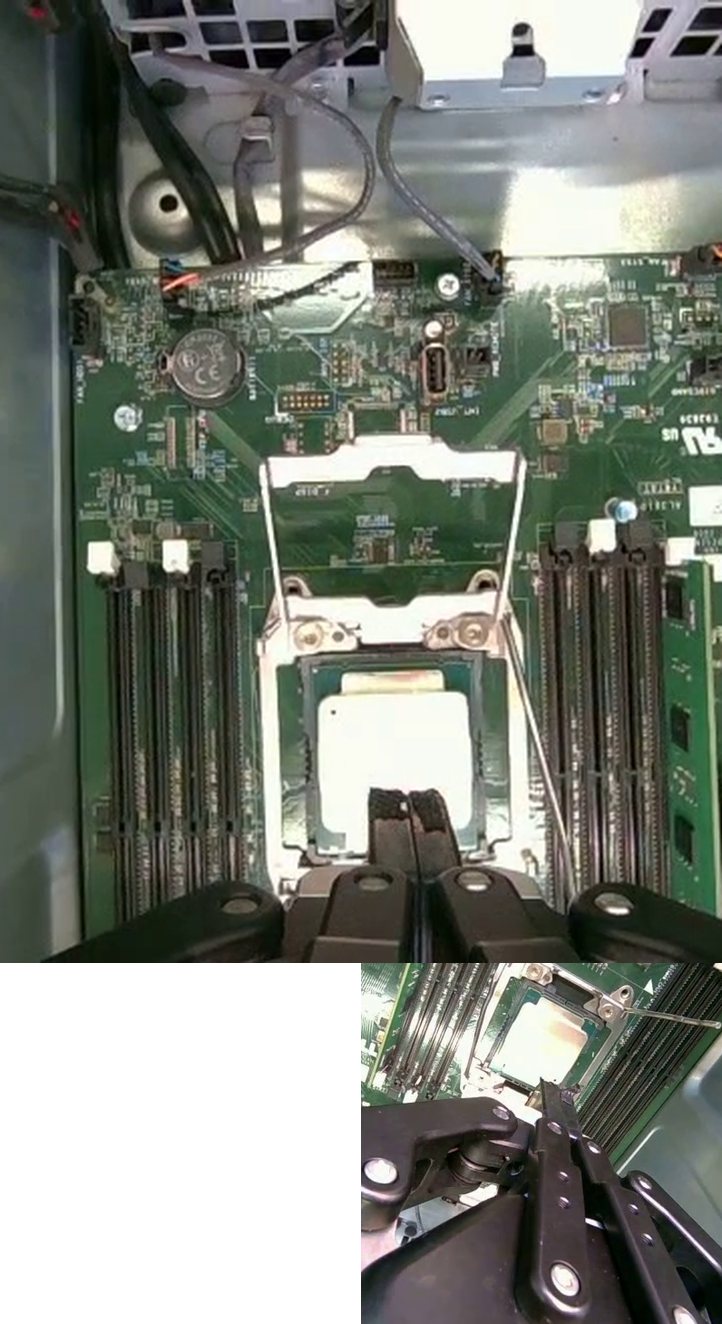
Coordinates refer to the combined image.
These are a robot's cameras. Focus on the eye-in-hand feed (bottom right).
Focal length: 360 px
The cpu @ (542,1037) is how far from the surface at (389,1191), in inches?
Approx. 6.1 inches.
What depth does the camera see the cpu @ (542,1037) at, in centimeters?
Approx. 20.2 centimeters.
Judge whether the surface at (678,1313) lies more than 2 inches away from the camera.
Yep.
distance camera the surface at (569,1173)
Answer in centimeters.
Approx. 9.7 centimeters.
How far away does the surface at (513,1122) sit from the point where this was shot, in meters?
Approx. 0.114 meters.
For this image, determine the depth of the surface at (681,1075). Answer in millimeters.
Approx. 228 millimeters.
